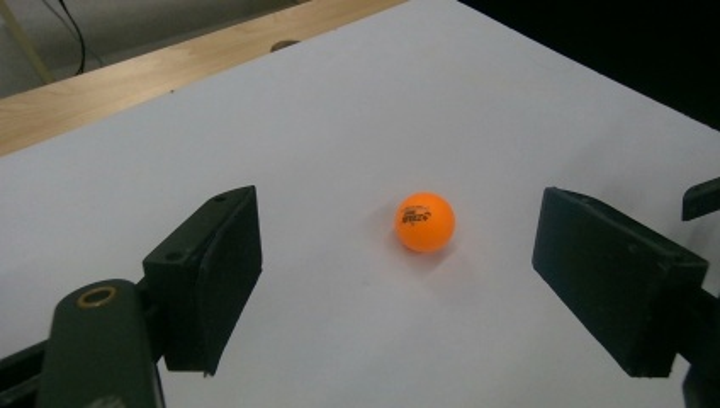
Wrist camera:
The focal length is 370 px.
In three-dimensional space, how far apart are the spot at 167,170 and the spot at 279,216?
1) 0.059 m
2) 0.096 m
2) 0.096 m
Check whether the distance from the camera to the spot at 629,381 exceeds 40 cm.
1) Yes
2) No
2) No
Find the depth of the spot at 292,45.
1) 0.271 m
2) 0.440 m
2) 0.440 m
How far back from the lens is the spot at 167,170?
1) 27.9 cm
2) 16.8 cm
1) 27.9 cm
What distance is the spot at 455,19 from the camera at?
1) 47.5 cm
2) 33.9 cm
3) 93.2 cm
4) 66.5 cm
1) 47.5 cm
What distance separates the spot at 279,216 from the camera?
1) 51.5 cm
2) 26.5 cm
2) 26.5 cm
